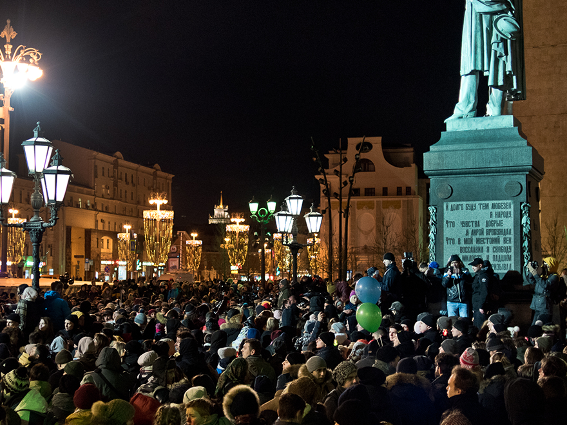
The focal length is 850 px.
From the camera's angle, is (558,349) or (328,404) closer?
(328,404)

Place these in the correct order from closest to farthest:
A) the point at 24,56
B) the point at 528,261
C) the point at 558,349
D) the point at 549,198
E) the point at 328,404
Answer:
1. the point at 328,404
2. the point at 558,349
3. the point at 528,261
4. the point at 24,56
5. the point at 549,198

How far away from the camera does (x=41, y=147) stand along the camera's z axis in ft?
43.2

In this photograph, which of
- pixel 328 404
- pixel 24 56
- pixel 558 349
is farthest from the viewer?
pixel 24 56

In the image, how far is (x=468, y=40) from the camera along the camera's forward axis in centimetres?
1682

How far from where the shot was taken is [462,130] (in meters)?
16.2

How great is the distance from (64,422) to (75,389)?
0.47 meters

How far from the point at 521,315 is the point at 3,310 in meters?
11.5

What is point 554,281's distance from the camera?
1470 centimetres

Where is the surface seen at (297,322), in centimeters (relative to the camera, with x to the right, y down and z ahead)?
(24, 187, 1451)

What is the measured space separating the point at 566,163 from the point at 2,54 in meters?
52.2

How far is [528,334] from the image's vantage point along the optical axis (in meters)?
14.0

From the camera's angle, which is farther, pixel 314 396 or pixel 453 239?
pixel 453 239

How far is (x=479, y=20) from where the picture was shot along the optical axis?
1664cm

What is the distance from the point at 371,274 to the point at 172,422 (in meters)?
10.4

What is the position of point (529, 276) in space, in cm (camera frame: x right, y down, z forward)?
(420, 111, 1505)

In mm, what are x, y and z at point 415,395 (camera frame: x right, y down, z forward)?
(1063, 1475, 6970)

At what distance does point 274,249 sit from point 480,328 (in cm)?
6665

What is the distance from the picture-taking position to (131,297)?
2458cm

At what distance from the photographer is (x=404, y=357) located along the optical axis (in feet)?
29.9

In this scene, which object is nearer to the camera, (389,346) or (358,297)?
(389,346)

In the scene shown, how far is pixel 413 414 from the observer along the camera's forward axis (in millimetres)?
6886

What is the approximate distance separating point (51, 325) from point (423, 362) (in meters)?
6.42
